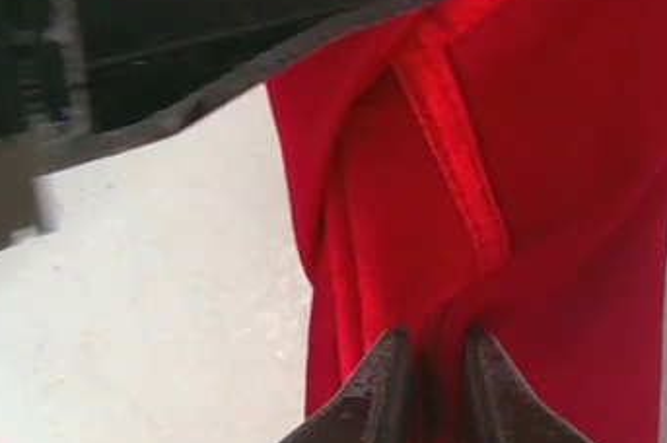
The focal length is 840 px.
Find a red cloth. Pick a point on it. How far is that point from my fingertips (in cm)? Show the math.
Where the fingertips would meet: pixel (435, 346), depth ≈ 14.9 cm
Red cloth: pixel (487, 125), depth ≈ 14.7 cm
Forward = object depth − fingertip depth = 14.7 − 14.9 = -0.2 cm
Right of the fingertips ≈ 0.9 cm
Down from the fingertips ≈ -3.9 cm
Distance = √(forward² + right² + down²) = √((-0.2)² + 0.9² + (-3.9)²) = 4.0 cm
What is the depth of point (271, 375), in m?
0.197
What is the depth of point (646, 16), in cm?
14.7
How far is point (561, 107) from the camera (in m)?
0.148
